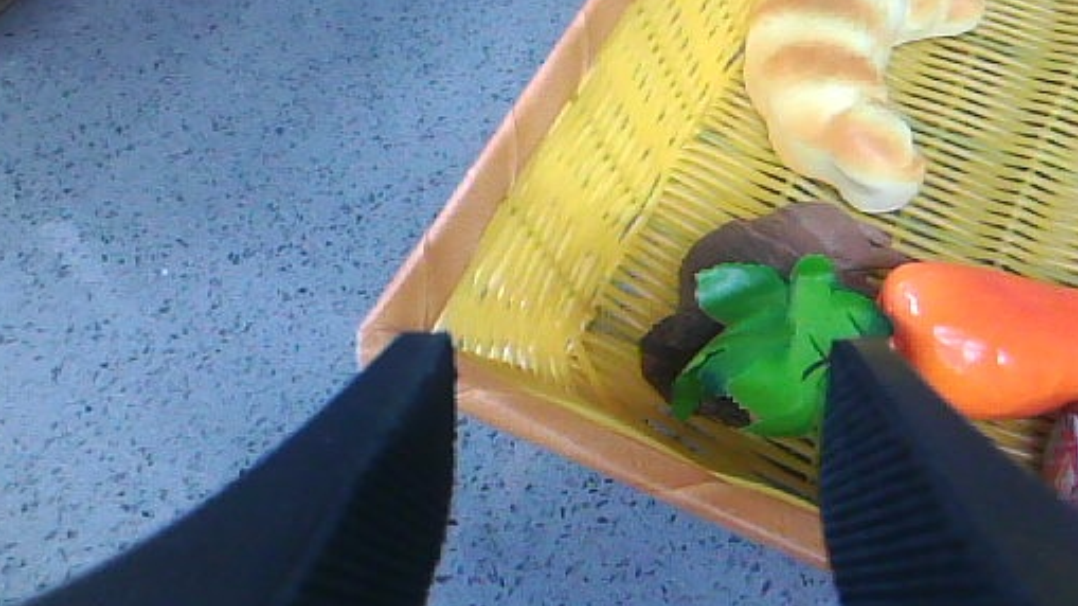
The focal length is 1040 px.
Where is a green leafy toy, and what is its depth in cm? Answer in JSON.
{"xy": [782, 325], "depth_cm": 25.2}
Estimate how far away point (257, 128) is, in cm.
37.2
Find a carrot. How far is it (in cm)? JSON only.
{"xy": [1009, 346], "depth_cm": 26.4}
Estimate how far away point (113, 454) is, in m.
0.30
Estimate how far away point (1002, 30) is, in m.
0.40
